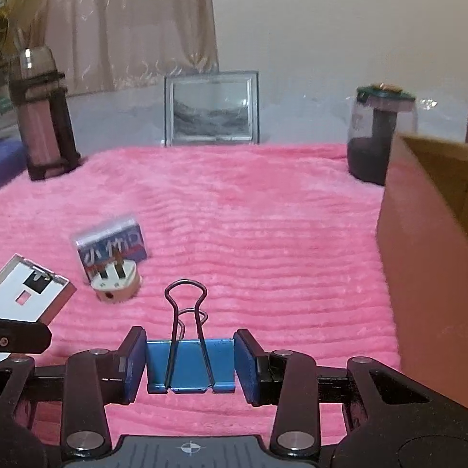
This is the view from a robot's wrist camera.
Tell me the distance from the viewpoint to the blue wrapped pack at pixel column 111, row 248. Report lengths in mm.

392

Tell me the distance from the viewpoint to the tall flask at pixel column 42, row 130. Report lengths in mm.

677

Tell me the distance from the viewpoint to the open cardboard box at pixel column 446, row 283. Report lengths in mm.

174

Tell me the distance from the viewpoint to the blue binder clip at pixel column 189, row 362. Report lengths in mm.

141

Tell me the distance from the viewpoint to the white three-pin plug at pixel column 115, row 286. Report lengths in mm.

360

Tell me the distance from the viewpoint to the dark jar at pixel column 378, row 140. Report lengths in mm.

499

